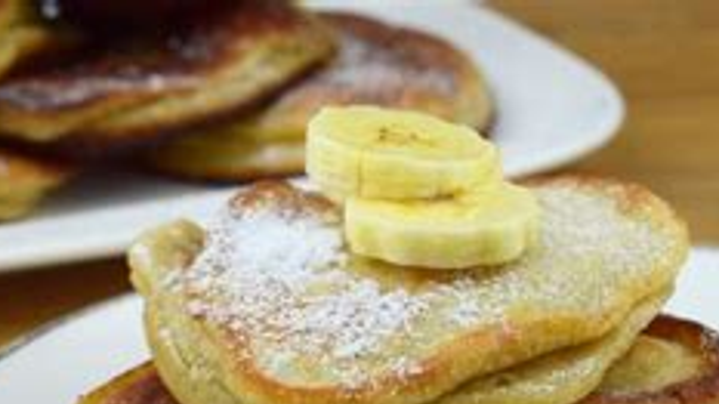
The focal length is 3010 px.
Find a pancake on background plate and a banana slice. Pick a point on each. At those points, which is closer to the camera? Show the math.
Pancake on background plate: at (334, 84), depth ≈ 72.2 cm
Banana slice: at (445, 226), depth ≈ 46.7 cm
Comparison: 46.7 < 72.2
Answer: banana slice
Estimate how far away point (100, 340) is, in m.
0.568
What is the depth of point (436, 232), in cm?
46.5
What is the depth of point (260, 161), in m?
0.703
